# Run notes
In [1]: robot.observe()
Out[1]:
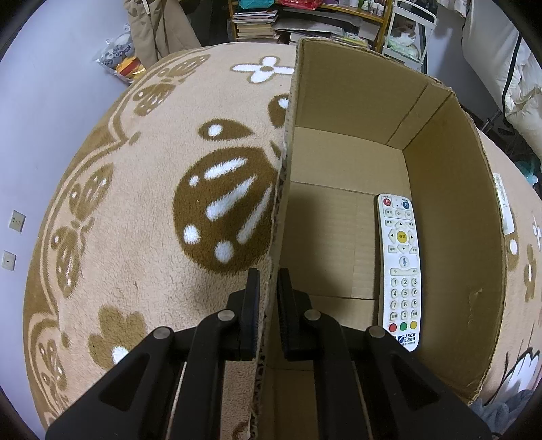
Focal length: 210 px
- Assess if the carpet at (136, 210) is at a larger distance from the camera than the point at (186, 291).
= Yep.
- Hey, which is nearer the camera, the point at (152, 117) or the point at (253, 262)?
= point at (253, 262)
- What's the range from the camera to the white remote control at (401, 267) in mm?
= 150
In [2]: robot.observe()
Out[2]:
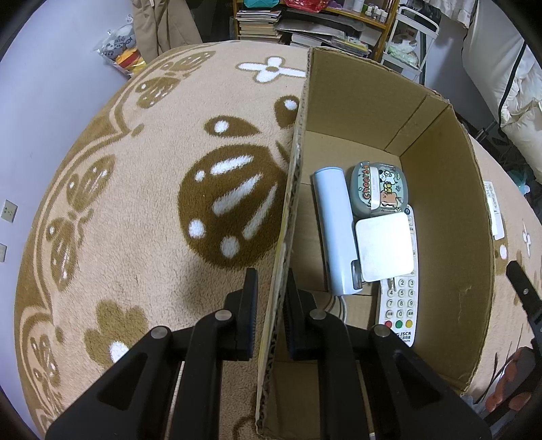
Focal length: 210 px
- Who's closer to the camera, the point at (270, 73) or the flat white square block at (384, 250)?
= flat white square block at (384, 250)
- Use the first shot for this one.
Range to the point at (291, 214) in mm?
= 182
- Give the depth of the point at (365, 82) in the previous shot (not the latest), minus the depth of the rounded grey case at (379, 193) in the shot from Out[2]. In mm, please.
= -34
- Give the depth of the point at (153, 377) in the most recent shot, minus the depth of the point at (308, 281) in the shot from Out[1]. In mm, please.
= -121
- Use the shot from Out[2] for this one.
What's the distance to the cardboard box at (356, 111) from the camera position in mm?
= 172
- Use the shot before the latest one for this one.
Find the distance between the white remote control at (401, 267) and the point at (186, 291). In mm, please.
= 188
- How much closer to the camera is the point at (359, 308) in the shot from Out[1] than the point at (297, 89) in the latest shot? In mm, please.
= 92
